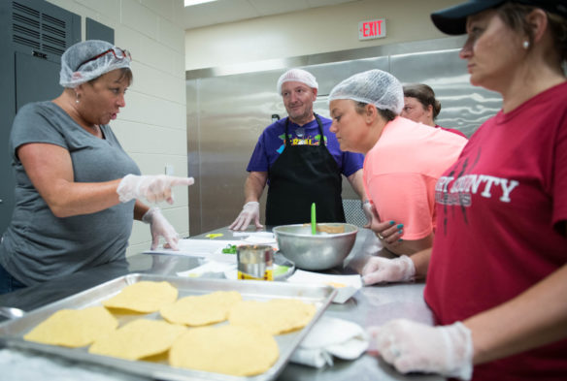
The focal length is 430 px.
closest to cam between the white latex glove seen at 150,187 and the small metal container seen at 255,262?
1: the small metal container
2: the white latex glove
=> 1: the small metal container
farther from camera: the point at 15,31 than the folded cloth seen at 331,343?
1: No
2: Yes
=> 2: Yes
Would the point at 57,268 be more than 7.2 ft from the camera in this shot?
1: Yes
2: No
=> 2: No
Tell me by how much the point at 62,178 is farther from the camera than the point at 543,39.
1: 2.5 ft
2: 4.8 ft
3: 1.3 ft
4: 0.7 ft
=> 3: 1.3 ft
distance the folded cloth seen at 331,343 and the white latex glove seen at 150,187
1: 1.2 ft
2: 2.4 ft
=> 2: 2.4 ft
